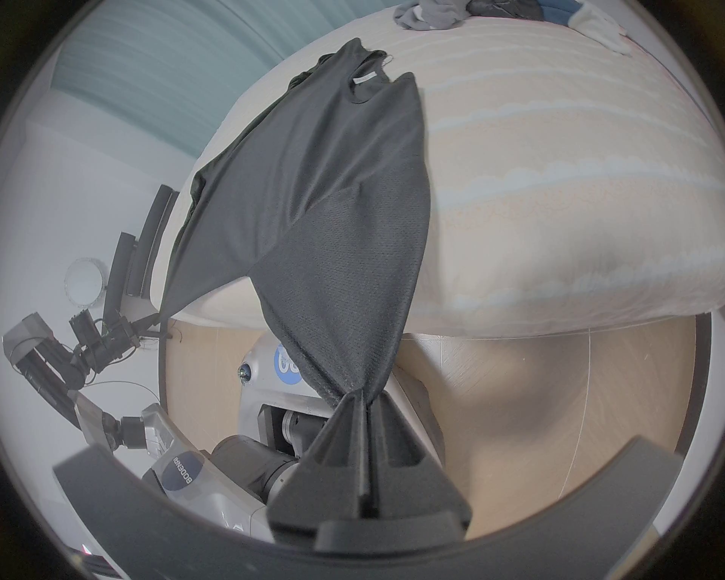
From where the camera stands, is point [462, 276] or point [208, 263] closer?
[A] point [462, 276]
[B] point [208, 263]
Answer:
[A]
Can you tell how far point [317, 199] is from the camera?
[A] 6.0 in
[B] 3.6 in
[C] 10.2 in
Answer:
[A]
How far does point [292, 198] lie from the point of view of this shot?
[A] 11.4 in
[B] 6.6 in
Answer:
[B]
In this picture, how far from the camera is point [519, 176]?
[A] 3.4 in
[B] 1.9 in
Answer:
[A]
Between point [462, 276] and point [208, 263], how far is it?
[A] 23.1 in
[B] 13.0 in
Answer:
[B]
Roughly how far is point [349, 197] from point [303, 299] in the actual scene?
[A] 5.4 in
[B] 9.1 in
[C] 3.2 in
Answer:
[C]
